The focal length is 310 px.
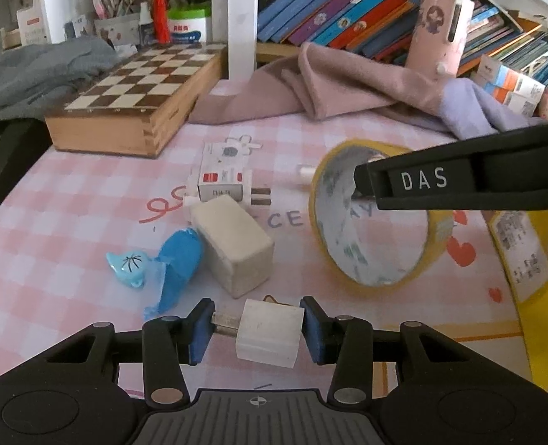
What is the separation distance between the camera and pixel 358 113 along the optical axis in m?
0.396

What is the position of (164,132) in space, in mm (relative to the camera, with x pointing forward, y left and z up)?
(298, 112, 94)

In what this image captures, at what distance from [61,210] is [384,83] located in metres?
0.400

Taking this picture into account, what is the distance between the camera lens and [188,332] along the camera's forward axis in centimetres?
10.0

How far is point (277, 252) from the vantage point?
0.229 m

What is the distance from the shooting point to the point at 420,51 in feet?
1.288

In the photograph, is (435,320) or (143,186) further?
(143,186)

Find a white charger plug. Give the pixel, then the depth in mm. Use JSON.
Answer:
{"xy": [269, 333], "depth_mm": 127}

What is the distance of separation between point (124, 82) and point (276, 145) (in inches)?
8.08

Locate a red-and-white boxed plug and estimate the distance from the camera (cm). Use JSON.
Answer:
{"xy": [223, 183], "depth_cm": 21.2}

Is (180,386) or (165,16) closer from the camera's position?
(180,386)

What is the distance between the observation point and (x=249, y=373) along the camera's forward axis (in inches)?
6.58

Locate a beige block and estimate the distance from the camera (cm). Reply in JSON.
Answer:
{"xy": [233, 245], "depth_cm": 18.0}

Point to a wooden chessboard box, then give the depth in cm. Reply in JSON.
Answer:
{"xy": [133, 103], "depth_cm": 27.9}

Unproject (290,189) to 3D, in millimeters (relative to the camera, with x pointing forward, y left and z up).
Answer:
(278, -15, 29)

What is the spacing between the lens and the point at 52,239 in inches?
8.58

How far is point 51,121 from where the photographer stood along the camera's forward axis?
0.272m

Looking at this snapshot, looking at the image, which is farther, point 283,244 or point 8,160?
point 8,160

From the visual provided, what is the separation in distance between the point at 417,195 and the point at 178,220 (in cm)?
19.5

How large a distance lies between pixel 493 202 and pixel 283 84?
366 millimetres

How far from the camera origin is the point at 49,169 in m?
0.279
